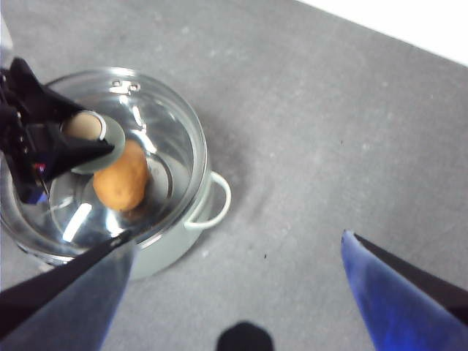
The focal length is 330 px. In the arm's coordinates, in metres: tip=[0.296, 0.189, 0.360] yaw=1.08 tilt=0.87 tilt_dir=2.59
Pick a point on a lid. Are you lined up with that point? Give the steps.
Lid: pixel (61, 227)
Going straight down, the gripper lands at: (216, 319)
Error right in the picture ≈ -0.206 m
Error up in the picture ≈ 0.102 m
Picture right, in the arm's axes = (cos(yaw), sin(yaw)) = (cos(1.08), sin(1.08)) = (0.471, 0.882)
Picture up, in the arm's axes = (-sin(yaw), cos(yaw)) = (-0.882, 0.471)
Move = error right × picture right + error up × picture up = -0.206 × (0.471, 0.882) + 0.102 × (-0.882, 0.471) = (-0.187, -0.134) m
Target = tip + move = (0.296, 0.189) + (-0.187, -0.134) = (0.109, 0.055) m
Length of the move = √((-0.187)² + (-0.134)²) = 0.230 m
Lined up (within 0.02 m)? 0.230 ≥ 0.02, so no
